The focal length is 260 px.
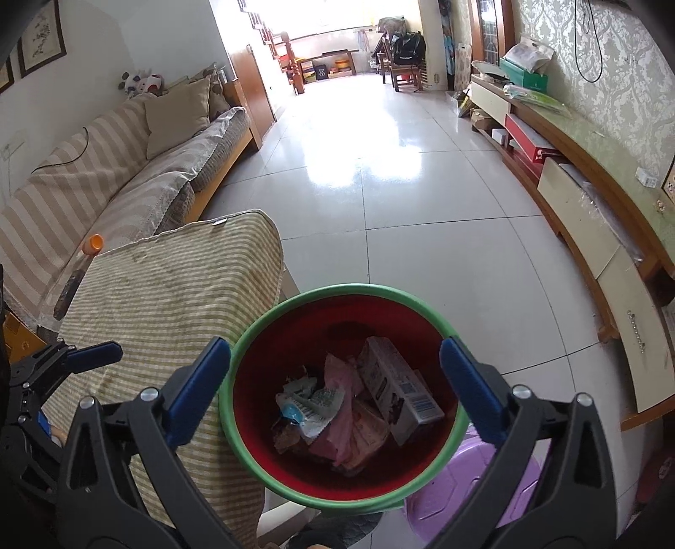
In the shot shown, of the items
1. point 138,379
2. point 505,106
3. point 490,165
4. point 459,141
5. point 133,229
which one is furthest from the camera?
point 459,141

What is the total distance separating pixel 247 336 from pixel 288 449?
0.141 m

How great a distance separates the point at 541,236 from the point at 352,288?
0.926m

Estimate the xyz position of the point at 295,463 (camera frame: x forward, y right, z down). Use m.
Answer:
(0.235, -0.047, 0.231)

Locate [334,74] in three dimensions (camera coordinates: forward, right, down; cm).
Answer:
(343.4, -1.7, -313.0)

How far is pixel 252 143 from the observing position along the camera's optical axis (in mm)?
1700

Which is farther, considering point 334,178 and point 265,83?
point 265,83

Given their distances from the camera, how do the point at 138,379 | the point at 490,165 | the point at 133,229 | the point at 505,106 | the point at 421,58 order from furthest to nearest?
the point at 421,58 > the point at 490,165 > the point at 505,106 > the point at 133,229 > the point at 138,379

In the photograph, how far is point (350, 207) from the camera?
108.1 cm

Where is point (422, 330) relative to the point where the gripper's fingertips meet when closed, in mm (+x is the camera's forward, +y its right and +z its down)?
(134, 92, 33)

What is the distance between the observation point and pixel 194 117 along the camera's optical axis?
1.191 m

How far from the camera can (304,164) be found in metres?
1.428

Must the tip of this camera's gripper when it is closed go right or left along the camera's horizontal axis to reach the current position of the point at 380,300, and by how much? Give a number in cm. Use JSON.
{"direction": "right", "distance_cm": 4.9}

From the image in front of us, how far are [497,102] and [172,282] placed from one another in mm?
1489

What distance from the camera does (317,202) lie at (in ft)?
3.765

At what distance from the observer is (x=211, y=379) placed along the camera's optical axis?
9.1 cm

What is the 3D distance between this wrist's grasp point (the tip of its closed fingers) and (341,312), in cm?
19.0

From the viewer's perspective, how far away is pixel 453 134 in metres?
1.396

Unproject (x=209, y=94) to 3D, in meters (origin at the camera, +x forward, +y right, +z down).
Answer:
(1.244, -0.798, -1.080)

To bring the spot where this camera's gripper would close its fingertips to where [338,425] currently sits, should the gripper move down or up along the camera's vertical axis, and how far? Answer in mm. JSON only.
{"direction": "down", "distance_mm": 133}

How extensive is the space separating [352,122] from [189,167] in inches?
51.61

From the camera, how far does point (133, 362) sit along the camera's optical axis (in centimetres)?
25.3

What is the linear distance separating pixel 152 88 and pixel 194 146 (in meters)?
1.020

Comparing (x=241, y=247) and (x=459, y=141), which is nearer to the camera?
(x=241, y=247)

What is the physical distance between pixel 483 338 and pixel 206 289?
2.206 ft

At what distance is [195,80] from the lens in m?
1.194

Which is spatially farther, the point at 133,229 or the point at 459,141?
the point at 459,141
